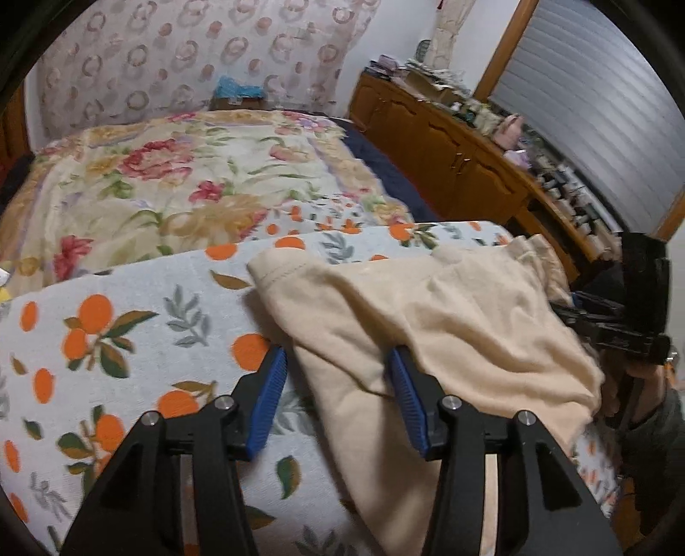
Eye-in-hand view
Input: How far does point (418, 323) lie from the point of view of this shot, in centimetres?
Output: 12.8
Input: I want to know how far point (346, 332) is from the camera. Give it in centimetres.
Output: 12.1
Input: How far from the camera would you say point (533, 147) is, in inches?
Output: 40.4
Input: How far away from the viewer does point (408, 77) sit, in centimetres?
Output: 125.6
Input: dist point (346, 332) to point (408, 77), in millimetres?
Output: 1816
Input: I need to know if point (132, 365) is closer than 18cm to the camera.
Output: yes
